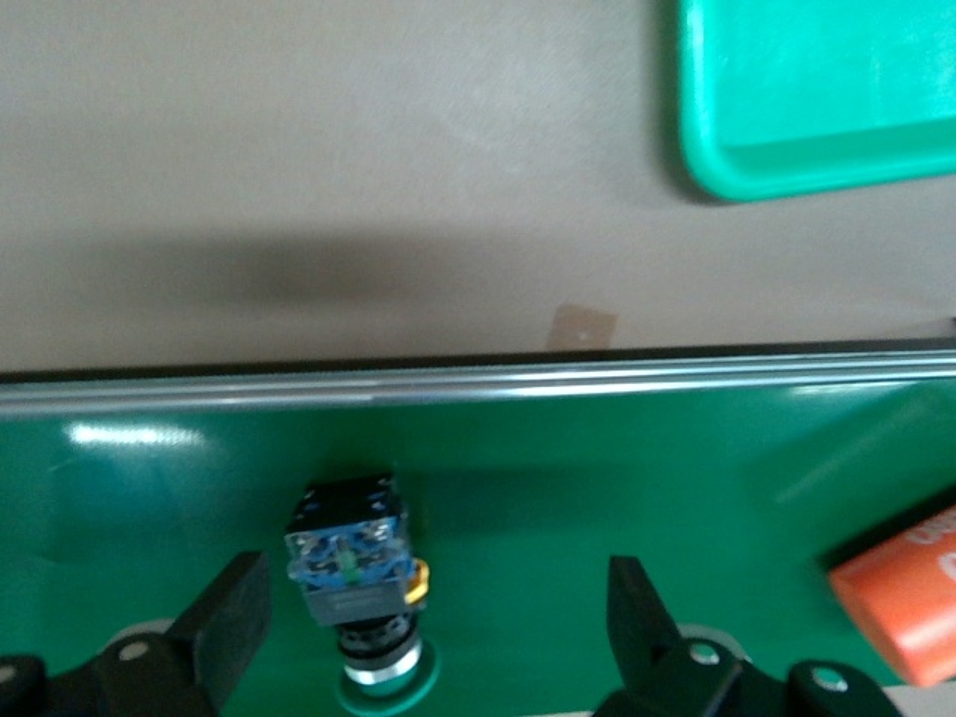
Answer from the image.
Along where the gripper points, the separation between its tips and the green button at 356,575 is 30 millimetres.
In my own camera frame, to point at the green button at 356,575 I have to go down.
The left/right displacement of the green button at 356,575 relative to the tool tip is 31 millimetres to the left.
